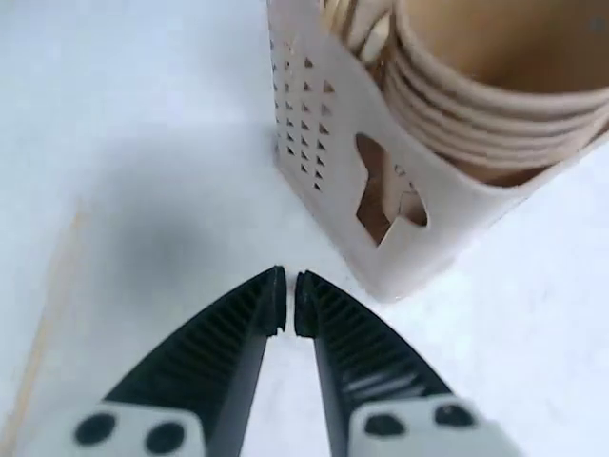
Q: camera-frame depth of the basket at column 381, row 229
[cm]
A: Maybe 22.4 cm.
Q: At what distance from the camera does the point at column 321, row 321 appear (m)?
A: I'd estimate 0.114 m.
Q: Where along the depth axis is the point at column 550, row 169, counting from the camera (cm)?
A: 13.6 cm or so.
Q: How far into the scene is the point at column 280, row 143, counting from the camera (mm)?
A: Approximately 285 mm.
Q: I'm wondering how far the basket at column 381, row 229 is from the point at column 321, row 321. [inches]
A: Around 4.6 in.
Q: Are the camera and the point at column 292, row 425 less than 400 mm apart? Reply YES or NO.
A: YES
